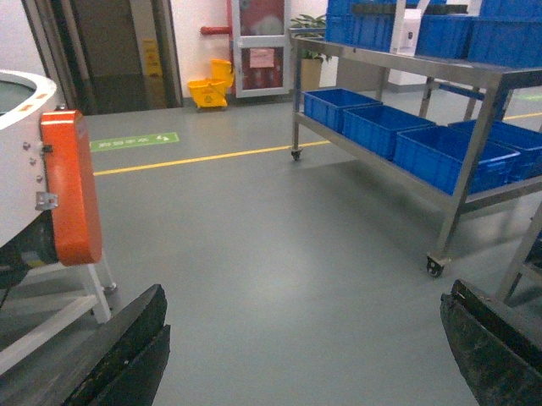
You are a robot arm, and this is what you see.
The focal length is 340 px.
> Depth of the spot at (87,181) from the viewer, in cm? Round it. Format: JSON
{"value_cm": 98}
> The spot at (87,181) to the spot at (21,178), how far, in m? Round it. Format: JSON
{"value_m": 0.18}
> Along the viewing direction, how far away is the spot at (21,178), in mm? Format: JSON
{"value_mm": 809}
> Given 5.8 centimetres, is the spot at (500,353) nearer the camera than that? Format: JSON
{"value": false}
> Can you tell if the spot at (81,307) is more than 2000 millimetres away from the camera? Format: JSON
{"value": false}
